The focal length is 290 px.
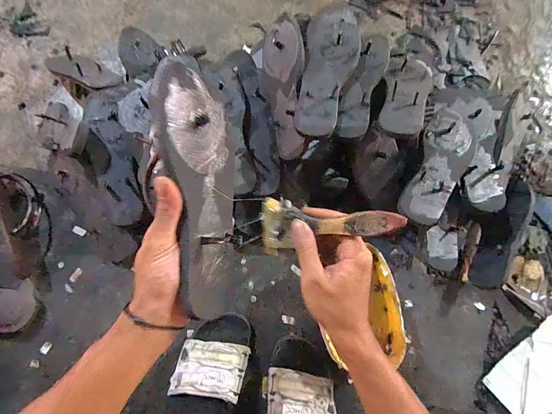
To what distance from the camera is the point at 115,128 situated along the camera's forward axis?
52.5 centimetres

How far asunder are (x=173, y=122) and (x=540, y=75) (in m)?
0.91

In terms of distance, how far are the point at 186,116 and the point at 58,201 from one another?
1.460ft

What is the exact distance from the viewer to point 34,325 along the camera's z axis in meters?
0.50

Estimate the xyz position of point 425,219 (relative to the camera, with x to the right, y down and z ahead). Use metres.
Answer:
(0.237, 0.020, 0.466)

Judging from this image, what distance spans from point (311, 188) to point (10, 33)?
800mm

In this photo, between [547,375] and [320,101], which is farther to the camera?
[547,375]

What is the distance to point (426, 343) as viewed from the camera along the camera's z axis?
0.53 meters

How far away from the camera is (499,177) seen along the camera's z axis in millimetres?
512

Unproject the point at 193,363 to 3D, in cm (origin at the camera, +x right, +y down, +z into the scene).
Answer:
(-13.0, 24.6, 46.2)

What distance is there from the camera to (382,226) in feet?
0.90

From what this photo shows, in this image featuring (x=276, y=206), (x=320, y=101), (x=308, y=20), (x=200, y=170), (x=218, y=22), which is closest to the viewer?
(x=200, y=170)

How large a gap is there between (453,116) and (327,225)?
1.333 ft

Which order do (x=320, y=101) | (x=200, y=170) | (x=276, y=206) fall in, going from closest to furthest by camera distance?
(x=200, y=170), (x=276, y=206), (x=320, y=101)

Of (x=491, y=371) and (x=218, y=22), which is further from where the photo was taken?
(x=218, y=22)

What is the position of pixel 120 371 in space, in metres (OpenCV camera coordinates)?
(-0.137, 0.145, 0.258)

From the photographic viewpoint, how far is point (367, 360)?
27.7cm

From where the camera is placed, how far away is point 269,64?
1.701 ft

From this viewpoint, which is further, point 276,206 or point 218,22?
point 218,22

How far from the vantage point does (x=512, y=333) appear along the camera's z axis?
54.7 centimetres

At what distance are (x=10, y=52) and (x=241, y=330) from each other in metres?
0.82

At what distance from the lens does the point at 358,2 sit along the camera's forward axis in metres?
0.76

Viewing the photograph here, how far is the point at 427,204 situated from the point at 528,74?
567mm
